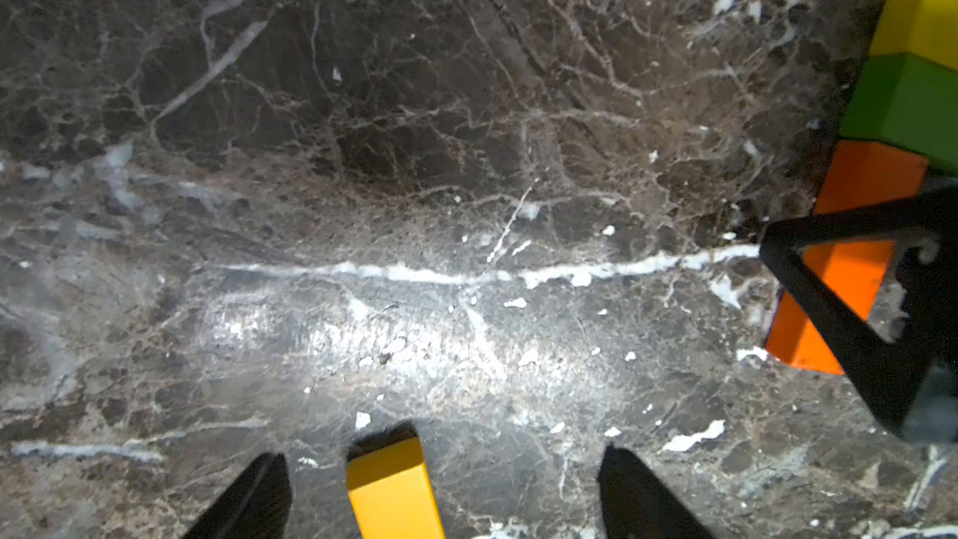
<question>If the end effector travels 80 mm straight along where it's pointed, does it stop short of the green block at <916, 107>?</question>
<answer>yep</answer>
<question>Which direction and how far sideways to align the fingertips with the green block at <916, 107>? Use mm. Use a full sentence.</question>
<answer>Lining my fingers up with the green block at <916, 107> takes a sideways move of 181 mm right.</answer>
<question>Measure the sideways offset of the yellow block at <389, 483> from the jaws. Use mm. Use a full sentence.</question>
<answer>The lateral offset of the yellow block at <389, 483> from the gripper fingertips is 18 mm left.</answer>
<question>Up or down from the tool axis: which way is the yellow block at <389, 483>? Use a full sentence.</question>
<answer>To aim directly at the yellow block at <389, 483>, the end effector must shift, in its own frame, down.</answer>
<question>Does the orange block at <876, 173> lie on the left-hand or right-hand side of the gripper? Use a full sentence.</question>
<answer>Relative to my fingers, the orange block at <876, 173> is on my right.</answer>
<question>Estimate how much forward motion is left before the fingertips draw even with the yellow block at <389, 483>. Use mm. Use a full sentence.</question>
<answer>The approach depth from the fingertips to the yellow block at <389, 483> is about 41 mm.</answer>
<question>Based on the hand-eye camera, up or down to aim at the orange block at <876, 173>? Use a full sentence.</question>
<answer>In the gripper's camera frame, the direction toward the orange block at <876, 173> is up.</answer>
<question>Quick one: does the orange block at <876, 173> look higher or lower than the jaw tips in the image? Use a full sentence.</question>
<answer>The orange block at <876, 173> is higher in the image.</answer>
